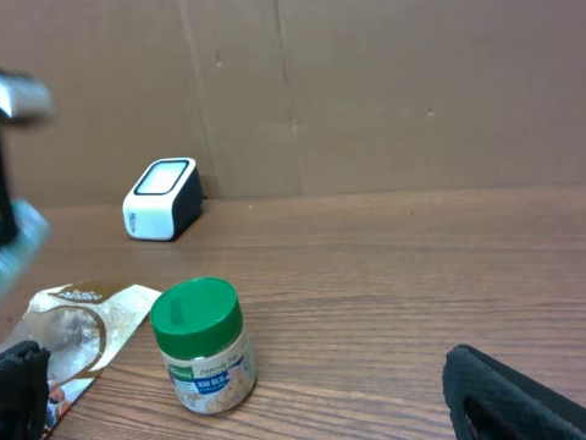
Between pixel column 122, row 388 and pixel column 204, row 111, what's closest to the camera? pixel column 122, row 388
What distance separates pixel column 204, row 111 from pixel column 235, row 216? (Unit: meters) 0.177 metres
Which is farther from the spot the photo was taken from, pixel column 17, row 394 or pixel column 235, row 216? pixel column 235, row 216
Estimate how far pixel column 121, row 39 lies from pixel column 195, row 73 in the physical scene. (Unit: meters) 0.135 metres
